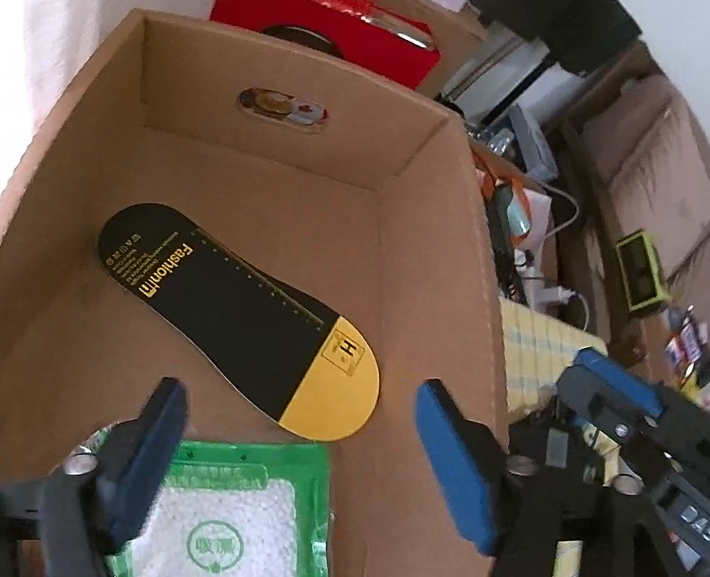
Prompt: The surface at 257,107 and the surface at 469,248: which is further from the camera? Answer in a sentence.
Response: The surface at 257,107 is further away.

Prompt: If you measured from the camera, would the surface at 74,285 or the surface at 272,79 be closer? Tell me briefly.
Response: Closer: the surface at 74,285

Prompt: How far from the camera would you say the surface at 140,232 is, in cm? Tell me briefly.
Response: Around 23.3 centimeters.

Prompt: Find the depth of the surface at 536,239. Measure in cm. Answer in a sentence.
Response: I'd estimate 82.6 centimeters.

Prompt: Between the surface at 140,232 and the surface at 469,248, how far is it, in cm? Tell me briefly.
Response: Roughly 20.7 centimeters in a straight line.

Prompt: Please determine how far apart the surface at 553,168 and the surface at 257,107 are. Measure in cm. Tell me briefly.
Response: Somewhere around 87.3 centimeters.

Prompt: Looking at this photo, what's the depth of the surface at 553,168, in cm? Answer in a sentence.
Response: It's about 89.0 centimeters away.

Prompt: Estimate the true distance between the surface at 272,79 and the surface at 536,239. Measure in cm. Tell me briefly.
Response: Best guess: 75.2 centimeters.

